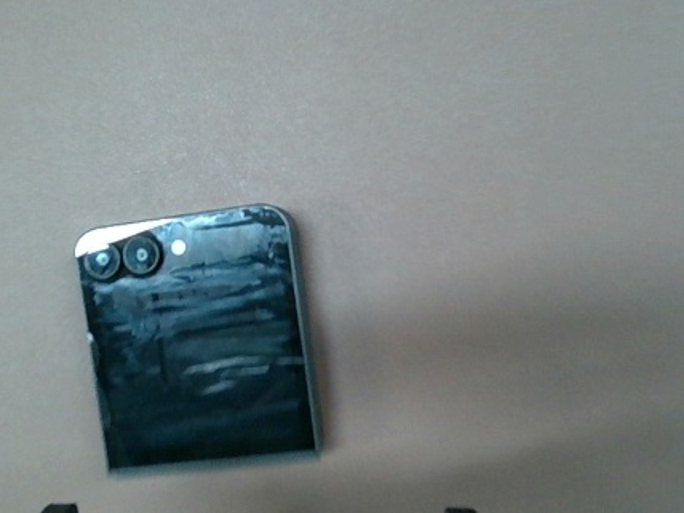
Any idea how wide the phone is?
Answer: Somewhere near 75 millimetres.
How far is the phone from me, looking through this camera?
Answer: The phone sits about 209 millimetres away.
